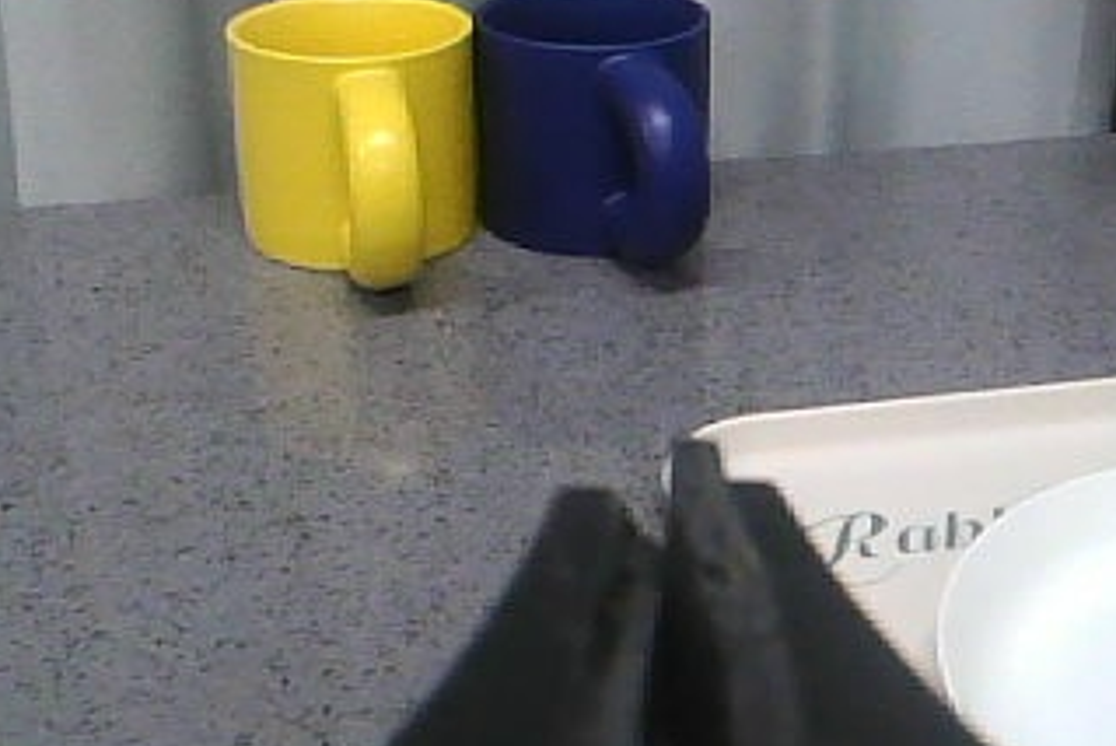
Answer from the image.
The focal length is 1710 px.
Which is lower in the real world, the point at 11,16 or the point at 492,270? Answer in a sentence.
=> The point at 492,270 is lower.
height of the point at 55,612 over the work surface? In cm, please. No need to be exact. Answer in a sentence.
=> Its height is 0 cm.
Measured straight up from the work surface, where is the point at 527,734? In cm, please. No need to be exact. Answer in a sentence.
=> It's 20 cm up.
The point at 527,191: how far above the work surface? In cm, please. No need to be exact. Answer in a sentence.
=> It's 2 cm up.
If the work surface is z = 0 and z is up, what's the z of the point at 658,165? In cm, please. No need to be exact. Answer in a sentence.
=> Its height is 5 cm.
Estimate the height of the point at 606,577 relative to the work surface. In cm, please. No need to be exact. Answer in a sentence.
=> It's 19 cm up.
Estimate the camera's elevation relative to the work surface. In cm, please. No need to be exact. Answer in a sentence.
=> The camera is at 25 cm.
